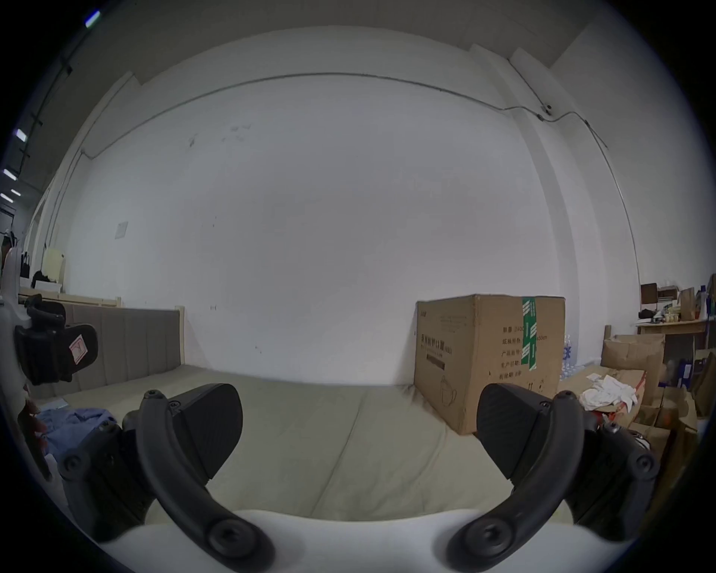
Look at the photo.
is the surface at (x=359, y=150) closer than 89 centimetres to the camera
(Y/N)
N
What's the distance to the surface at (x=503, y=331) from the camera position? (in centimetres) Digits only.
60.6
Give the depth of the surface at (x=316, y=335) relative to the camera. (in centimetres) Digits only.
116.0
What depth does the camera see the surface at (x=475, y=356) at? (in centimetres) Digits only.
59.7
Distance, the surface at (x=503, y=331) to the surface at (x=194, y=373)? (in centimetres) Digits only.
151.9
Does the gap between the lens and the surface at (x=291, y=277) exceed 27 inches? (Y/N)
Y
